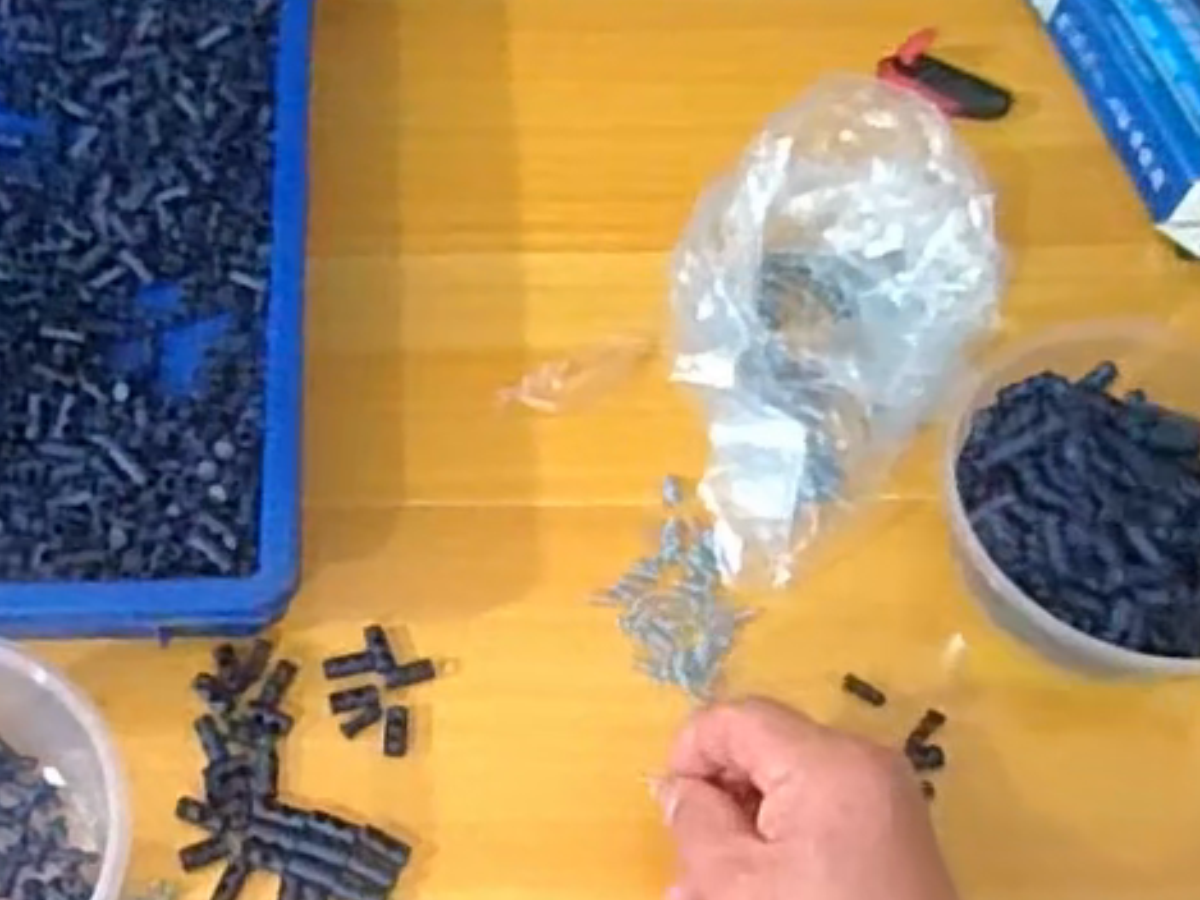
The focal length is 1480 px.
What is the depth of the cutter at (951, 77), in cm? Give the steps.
Opposite edges: (892, 50), (1011, 113)
Real size parallel to the image plane ≈ 6.0 cm
Size in the image = √((1011 - 892)² + (113 - 50)²) = 135 px
Distance from the camera = focal length · real size / size in the image = 1480 · 6.0 / 135 = 65.8 cm
